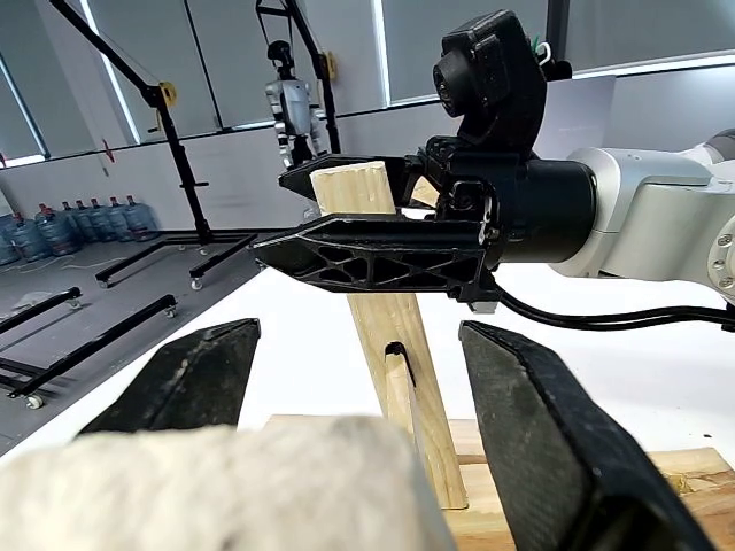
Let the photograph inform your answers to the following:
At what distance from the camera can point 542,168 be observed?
14.7 centimetres

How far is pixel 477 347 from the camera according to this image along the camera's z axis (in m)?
0.09

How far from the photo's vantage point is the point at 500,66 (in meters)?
0.12

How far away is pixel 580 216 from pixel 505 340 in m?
0.10

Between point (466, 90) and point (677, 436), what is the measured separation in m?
0.31

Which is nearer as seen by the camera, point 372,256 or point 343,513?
point 343,513

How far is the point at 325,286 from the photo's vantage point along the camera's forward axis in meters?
0.12

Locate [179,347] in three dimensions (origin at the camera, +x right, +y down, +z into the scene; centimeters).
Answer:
(-3.9, 1.0, 7.2)

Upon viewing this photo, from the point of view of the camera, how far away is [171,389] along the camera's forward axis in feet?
0.20

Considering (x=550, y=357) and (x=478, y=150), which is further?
(x=478, y=150)

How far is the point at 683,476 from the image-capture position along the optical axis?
0.24m

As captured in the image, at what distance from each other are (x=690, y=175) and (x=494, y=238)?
0.08 meters

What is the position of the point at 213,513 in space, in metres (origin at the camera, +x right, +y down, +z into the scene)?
(-0.019, 0.026, 0.042)

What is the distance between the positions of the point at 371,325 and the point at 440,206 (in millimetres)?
64

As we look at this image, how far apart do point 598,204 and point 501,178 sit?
0.152 ft

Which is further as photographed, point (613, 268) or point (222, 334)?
point (613, 268)

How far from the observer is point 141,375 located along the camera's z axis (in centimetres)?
6.4

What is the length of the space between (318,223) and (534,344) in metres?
0.07

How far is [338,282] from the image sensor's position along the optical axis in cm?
12.4

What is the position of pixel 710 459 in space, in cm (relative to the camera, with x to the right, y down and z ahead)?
(24.9, 11.6, 24.9)

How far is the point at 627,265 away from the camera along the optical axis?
156 mm

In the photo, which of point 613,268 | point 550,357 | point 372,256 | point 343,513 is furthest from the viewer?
point 613,268

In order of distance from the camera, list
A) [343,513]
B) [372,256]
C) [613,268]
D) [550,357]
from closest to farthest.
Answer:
[343,513] < [550,357] < [372,256] < [613,268]
